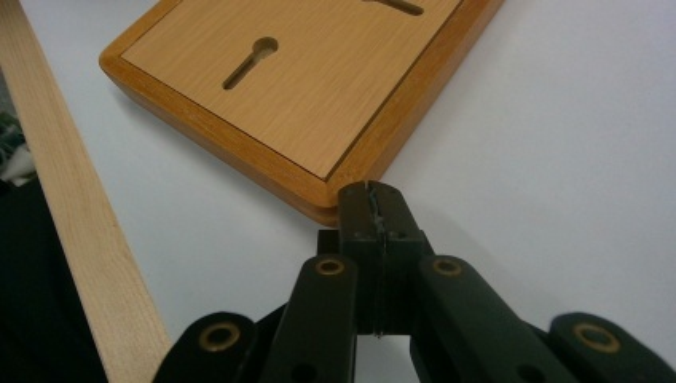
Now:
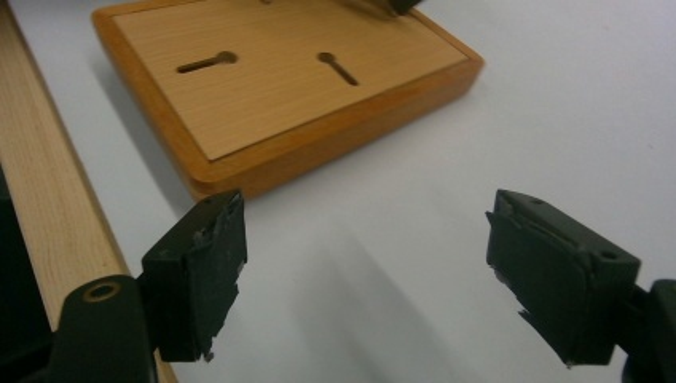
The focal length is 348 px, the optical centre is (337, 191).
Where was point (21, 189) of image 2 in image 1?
[40, 158]
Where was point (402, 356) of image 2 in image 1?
hidden
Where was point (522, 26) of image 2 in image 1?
out of view
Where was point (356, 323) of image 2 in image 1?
hidden
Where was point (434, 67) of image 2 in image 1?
out of view
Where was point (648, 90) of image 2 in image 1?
out of view
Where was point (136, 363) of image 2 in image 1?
on the gripper
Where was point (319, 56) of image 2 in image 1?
out of view
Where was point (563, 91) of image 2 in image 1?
out of view
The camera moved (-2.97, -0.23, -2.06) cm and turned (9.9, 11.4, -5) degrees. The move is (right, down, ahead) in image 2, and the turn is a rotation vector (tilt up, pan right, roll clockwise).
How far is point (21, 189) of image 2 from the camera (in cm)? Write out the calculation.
Match in image 1: (40, 158)
Lens distortion: small
Corrected for the turn = (40, 158) rotated by (-9.9, -11.4, 5) degrees = (-100, 183)
Disparity in x = -100 - 21 = -121 px
Pixels from centre = -100 - 337 = -437 px
Depth = (focal length · move right - pixels from centre · move ahead) / disparity = (348 · (-2.97) - (-437) · (-2.06)) / (-121) = (-1033.56 - 900.22) / (-121) = -1933.78 / (-121) = 16.0 cm
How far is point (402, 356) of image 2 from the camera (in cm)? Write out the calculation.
Match in image 1: hidden, so can't triangulate
Estimated depth ≈ 12.4 cm
